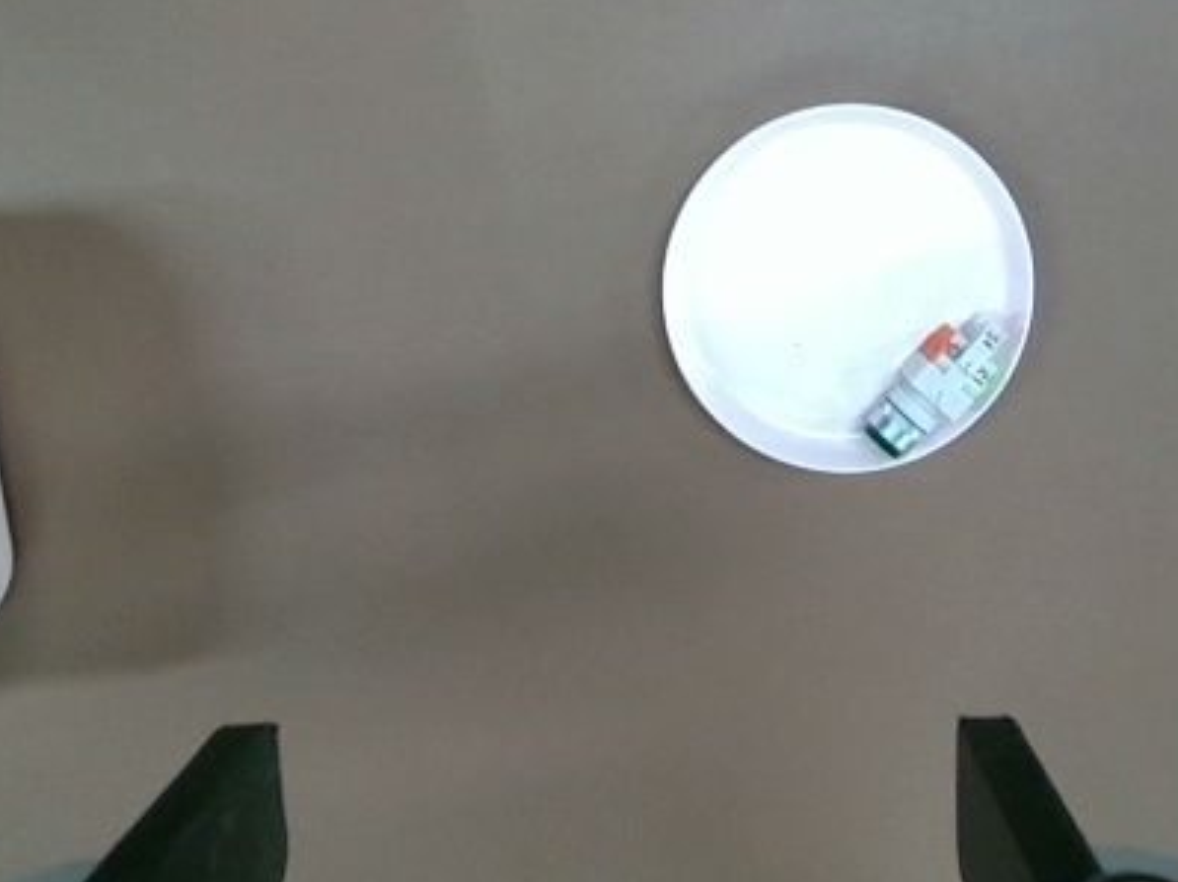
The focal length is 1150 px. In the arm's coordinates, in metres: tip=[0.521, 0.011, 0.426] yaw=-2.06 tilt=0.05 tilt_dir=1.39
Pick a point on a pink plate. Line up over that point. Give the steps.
Pink plate: pixel (797, 247)
Spot straight below the gripper: (705, 331)
Gap right in the image ≈ 0.048 m
Gap up in the image ≈ 0.042 m
Image right, in the arm's axes = (cos(yaw), sin(yaw)) = (cos(-2.06), sin(-2.06)) = (-0.470, -0.883)
Image up, in the arm's axes = (-sin(yaw), cos(yaw)) = (0.883, -0.470)
Move = gap right · image right + gap up · image up = 0.048 · (-0.470, -0.883) + 0.042 · (0.883, -0.470) = (0.015, -0.062) m
Goal = tip + move = (0.521, 0.011) + (0.015, -0.062) = (0.536, -0.051) m
Distance to move = √(0.015² + (-0.062)²) = 0.064 m
Lined up before the move (within 0.02 m)? 0.064 ≥ 0.02, so no
